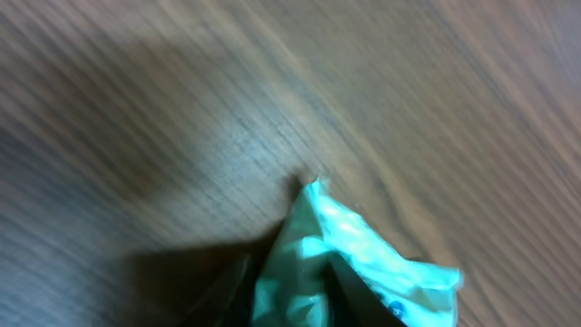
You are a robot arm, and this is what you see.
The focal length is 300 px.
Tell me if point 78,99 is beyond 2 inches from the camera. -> yes
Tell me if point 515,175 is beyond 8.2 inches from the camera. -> no
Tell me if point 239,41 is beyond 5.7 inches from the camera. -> no
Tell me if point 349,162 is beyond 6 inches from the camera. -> no
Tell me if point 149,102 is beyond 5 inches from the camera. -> no
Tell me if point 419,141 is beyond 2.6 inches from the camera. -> yes
